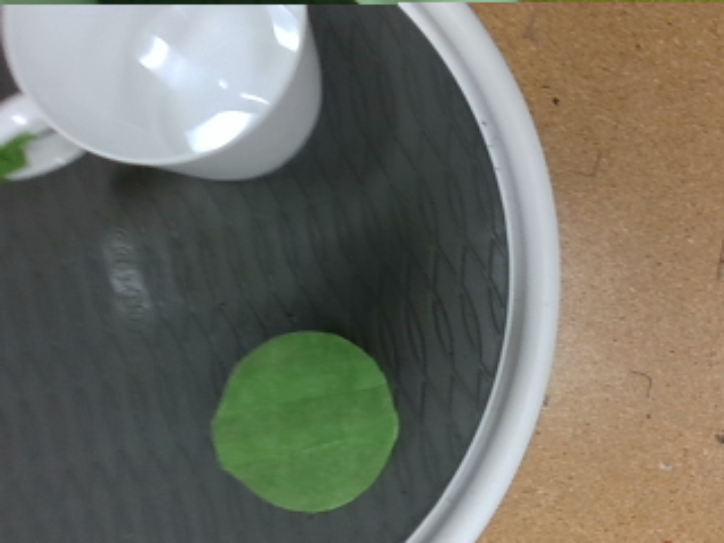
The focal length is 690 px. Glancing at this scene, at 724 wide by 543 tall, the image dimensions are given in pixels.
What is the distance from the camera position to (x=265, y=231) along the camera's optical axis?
0.810 feet

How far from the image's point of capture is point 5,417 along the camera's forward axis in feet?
0.81

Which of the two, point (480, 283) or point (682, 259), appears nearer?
point (480, 283)

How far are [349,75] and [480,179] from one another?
0.06 meters

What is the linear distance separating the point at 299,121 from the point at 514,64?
0.782 ft

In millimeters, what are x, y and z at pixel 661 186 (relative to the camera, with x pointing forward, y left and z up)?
(421, -174, 51)

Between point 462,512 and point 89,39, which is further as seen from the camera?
point 462,512

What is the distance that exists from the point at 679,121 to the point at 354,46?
25.9 centimetres

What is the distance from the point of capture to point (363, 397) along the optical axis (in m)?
0.20

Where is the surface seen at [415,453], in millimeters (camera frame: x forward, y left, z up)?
(245, -15, -65)

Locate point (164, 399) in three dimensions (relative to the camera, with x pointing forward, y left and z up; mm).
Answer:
(247, 74, -46)

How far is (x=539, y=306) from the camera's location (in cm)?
23.4

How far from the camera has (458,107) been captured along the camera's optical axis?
245 mm

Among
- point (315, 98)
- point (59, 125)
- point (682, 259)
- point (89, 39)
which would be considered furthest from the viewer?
point (682, 259)

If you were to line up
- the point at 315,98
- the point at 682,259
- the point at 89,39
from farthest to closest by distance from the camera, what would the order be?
the point at 682,259 → the point at 315,98 → the point at 89,39

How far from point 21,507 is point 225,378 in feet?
0.28

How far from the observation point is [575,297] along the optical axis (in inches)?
16.55

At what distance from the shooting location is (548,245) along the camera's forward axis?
23.4 cm

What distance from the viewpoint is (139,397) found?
0.809 feet

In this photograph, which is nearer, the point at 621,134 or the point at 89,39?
the point at 89,39

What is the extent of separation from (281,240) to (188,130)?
49 millimetres

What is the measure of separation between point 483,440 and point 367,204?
92 millimetres

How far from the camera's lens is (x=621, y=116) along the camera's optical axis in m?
0.42
